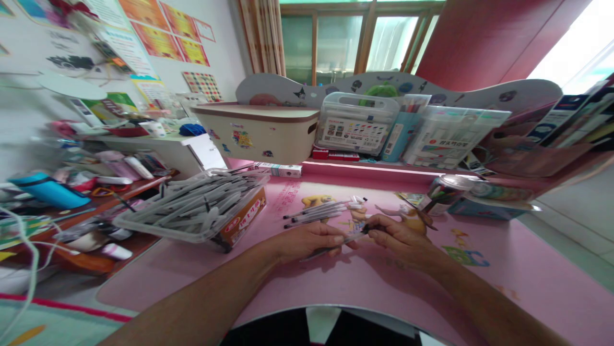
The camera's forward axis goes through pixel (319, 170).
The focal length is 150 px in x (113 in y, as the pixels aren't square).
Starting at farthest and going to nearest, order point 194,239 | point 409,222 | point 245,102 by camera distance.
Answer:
point 245,102
point 409,222
point 194,239

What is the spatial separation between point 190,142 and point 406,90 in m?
0.916

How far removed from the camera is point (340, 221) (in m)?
0.359

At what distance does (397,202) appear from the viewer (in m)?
0.426

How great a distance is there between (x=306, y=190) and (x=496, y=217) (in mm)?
511

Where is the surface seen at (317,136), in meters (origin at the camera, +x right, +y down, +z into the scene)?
(-0.005, -0.112, 0.366)

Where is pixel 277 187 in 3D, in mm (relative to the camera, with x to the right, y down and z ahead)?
(-136, 73, 481)

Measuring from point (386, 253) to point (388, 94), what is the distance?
443mm

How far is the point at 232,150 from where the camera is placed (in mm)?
325

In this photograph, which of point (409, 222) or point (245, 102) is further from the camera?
point (245, 102)

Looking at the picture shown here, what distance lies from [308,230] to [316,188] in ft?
0.788

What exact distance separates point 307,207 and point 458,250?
1.126 feet

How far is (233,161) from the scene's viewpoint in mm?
436

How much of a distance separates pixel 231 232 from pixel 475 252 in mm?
481

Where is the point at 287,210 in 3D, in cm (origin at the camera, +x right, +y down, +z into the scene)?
(-8.5, 13.6, 38.5)

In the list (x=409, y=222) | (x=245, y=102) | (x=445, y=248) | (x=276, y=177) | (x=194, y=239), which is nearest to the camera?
(x=194, y=239)

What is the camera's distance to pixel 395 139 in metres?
0.337

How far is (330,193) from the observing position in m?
0.455

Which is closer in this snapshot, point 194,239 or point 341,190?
point 194,239

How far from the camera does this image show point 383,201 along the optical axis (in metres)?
0.429

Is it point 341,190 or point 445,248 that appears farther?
point 341,190

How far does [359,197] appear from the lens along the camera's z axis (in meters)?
0.436

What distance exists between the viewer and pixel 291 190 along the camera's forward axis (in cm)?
46.7
